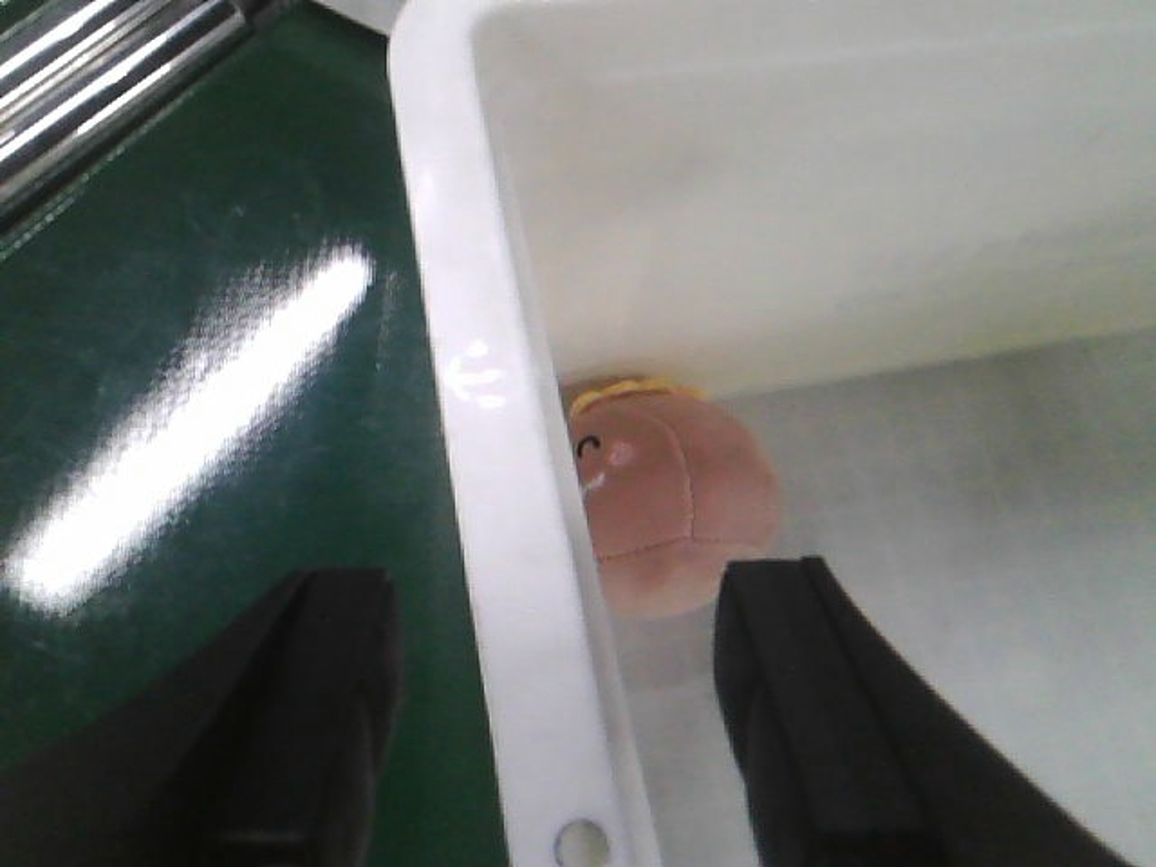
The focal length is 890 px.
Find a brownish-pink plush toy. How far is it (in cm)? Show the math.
Position in the image: (680, 492)
Edge pixels: (657, 379), (703, 604)
Size in pixels = sqrt((703 - 657)^2 + (604 - 379)^2) = 230 px
True size: about 7.9 cm
Distance from the camera = focal length * true size / size in pixels = 890 * 7.9 / 230 = 30.6 cm
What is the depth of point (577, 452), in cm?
28.8
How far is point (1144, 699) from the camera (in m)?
0.340
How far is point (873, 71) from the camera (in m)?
0.197
